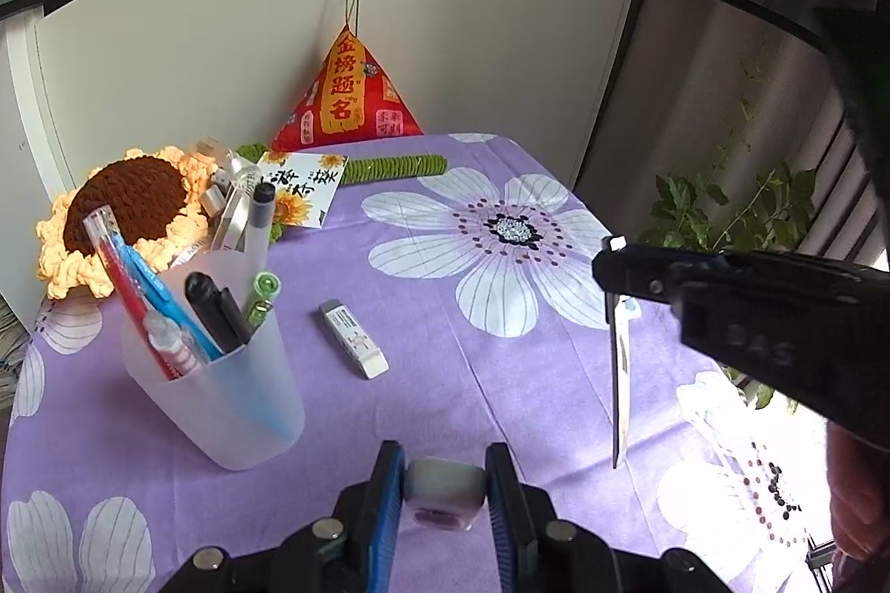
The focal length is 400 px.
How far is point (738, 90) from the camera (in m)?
0.45
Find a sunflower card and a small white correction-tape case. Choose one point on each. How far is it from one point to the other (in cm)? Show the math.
Sunflower card: pixel (304, 179), depth ≈ 32.1 cm
Small white correction-tape case: pixel (442, 491), depth ≈ 10.5 cm
Offset across the image ≈ 23.5 cm
Depth offset = 32.1 - 10.5 = 21.6 cm
Distance = √(offset across the image² + depth offset²) = √(23.5² + 21.6²) = 31.9 cm
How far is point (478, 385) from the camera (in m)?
0.25
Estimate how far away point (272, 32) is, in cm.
40.2
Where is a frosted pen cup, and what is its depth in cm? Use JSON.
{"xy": [239, 406], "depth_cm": 15.7}
